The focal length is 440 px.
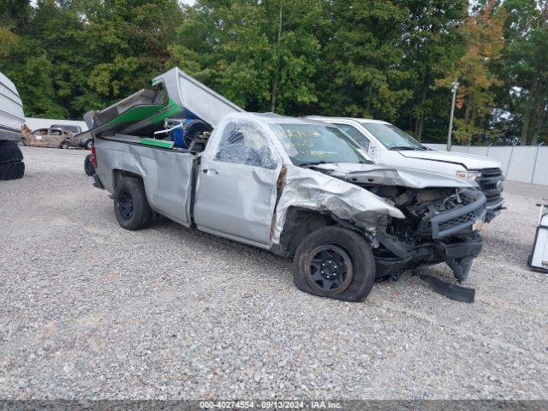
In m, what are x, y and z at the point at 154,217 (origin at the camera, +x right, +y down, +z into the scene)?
(-1.82, 0.18, 6.76)

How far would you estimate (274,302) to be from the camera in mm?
4238

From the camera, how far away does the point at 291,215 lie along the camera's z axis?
4.60m

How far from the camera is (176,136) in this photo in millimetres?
6289

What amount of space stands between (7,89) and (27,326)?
8.74 meters

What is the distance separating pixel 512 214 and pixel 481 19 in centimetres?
2522

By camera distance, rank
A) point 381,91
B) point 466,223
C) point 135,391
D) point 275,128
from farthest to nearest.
point 381,91 > point 275,128 > point 466,223 > point 135,391

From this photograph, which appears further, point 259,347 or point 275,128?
point 275,128

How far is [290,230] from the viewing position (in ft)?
15.3

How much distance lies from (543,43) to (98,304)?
3456 centimetres

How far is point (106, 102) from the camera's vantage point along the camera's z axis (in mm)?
37469

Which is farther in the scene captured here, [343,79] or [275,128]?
[343,79]

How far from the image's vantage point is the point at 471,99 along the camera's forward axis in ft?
103

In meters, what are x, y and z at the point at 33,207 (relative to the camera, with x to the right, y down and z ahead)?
(-4.43, 0.04, 8.20)

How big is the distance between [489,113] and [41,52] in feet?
117

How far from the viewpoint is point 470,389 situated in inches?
120

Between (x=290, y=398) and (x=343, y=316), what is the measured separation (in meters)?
1.28

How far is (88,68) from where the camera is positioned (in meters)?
36.9

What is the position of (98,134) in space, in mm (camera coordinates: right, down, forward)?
(-2909, -1168, 7348)

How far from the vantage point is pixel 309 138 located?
17.5ft

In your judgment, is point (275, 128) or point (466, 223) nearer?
point (466, 223)

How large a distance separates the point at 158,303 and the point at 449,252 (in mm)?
2823

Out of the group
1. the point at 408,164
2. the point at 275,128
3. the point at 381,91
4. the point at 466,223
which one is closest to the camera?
the point at 466,223
